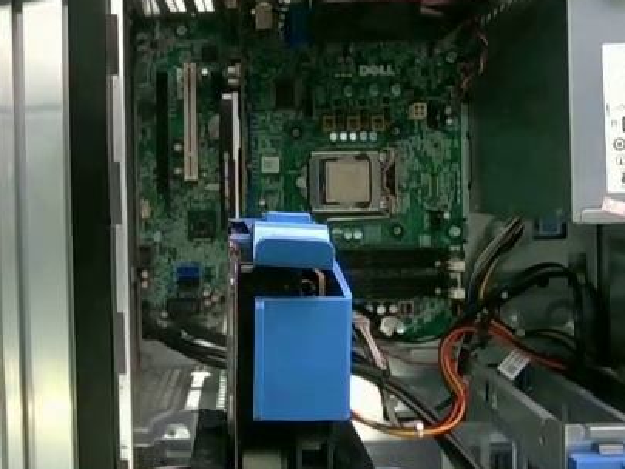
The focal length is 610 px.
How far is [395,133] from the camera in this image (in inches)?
18.35

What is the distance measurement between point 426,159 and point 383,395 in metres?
0.175

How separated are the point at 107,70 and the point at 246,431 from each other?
222 millimetres

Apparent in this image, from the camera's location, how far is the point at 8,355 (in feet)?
1.529

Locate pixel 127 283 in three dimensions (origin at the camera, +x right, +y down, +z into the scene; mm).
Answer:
(-95, 25, 306)

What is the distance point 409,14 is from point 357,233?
167 mm

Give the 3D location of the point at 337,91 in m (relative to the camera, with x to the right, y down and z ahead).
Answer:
(0.018, -0.108, 0.460)

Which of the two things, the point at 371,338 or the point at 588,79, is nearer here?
the point at 588,79

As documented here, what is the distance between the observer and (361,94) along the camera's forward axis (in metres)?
0.462

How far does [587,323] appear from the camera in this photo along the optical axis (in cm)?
49.3

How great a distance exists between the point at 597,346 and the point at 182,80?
1.210 ft

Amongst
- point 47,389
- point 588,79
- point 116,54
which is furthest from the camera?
point 47,389

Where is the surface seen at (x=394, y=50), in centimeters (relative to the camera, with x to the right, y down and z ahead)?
(6.1, -13.9, 46.1)

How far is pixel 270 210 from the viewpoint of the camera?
0.459m

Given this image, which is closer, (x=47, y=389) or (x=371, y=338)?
(x=371, y=338)

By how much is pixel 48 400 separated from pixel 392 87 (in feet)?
1.187

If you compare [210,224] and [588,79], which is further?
[210,224]

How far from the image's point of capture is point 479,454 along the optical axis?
0.439 m

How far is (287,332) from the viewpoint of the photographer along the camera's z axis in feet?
0.410

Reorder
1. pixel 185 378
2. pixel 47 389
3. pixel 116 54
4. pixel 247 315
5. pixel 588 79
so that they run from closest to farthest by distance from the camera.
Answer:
pixel 247 315
pixel 116 54
pixel 588 79
pixel 185 378
pixel 47 389

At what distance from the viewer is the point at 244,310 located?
0.430 feet

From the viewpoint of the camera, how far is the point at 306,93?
1.501 feet

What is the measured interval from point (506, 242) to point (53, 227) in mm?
345
